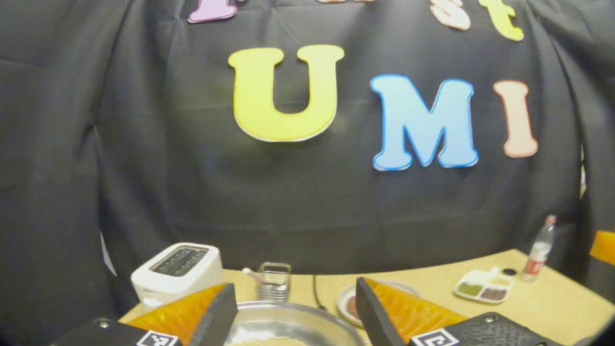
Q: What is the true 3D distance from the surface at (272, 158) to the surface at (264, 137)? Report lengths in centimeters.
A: About 7.4 cm, straight-line.
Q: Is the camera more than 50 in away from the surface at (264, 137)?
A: no
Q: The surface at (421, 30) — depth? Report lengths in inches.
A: 27.5 in or so.
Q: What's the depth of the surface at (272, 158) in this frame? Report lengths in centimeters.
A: Roughly 74.5 cm from the viewpoint.
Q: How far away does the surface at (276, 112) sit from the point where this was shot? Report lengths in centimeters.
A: I'd estimate 72.7 cm.
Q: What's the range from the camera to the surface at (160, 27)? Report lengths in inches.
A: Depth: 27.9 in.
